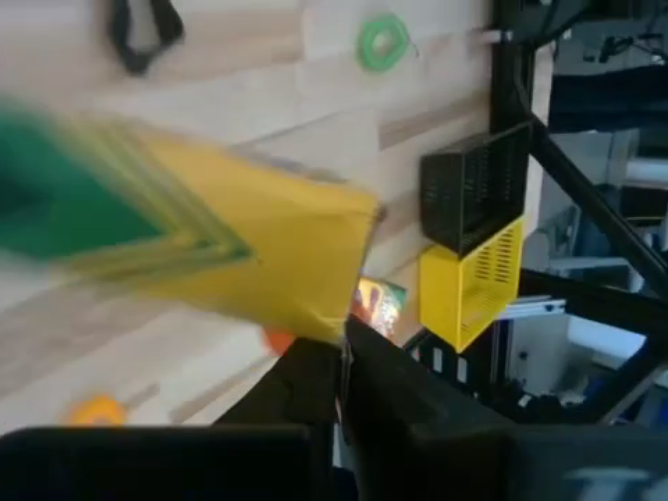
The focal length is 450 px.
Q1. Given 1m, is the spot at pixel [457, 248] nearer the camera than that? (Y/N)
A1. Y

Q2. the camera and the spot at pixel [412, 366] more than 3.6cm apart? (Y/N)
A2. Y

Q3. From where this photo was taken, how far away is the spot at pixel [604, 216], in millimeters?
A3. ~524mm

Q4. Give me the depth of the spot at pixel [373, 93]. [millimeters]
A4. ~392mm

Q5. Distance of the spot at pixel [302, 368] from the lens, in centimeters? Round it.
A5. ~8cm

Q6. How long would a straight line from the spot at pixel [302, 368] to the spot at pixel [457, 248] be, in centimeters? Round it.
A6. ~40cm

